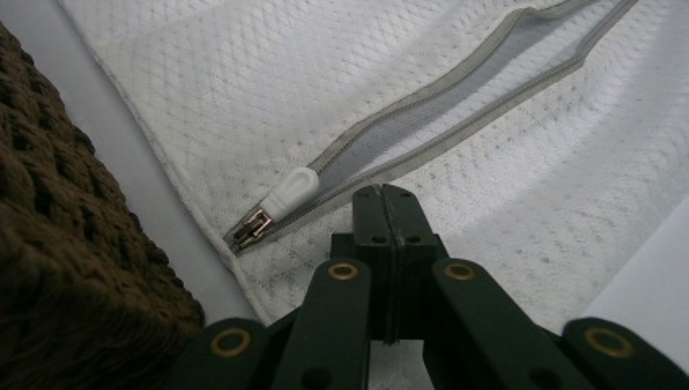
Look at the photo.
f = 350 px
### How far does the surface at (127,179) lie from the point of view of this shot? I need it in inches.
around 4.8in

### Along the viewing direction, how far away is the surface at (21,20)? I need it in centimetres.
around 16.3cm

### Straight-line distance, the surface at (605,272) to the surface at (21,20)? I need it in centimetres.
around 26.2cm

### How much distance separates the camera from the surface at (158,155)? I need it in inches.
around 5.0in

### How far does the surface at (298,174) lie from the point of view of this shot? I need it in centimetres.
around 9.6cm

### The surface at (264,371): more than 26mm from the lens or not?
yes

